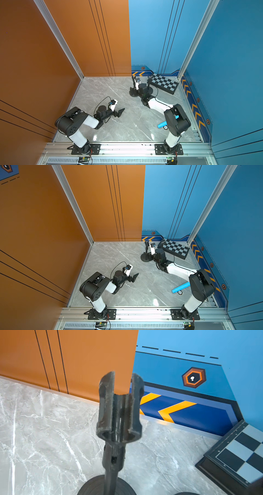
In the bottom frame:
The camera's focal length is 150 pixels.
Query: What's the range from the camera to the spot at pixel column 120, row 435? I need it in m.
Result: About 0.124 meters.
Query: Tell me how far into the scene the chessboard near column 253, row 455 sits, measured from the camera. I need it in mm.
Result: About 338 millimeters.
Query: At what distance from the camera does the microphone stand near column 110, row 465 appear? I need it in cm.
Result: About 15.1 centimeters.
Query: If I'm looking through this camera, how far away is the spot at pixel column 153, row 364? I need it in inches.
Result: About 14.8 inches.
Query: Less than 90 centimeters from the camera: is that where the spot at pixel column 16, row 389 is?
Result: Yes.
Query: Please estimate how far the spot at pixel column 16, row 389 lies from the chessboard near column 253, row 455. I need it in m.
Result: About 0.619 meters.
